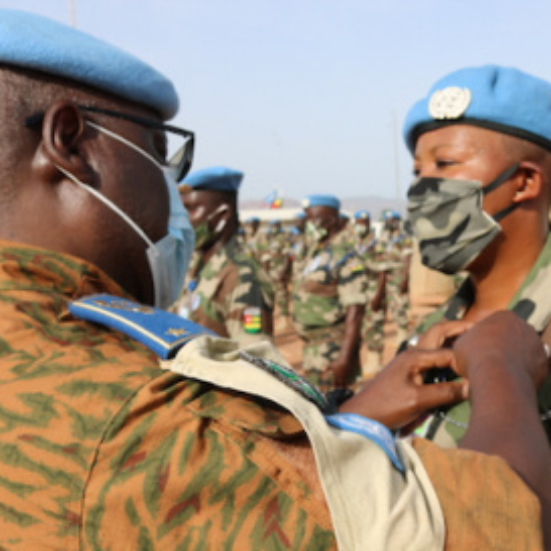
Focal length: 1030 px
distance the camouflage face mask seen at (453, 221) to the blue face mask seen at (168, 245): 33.5cm
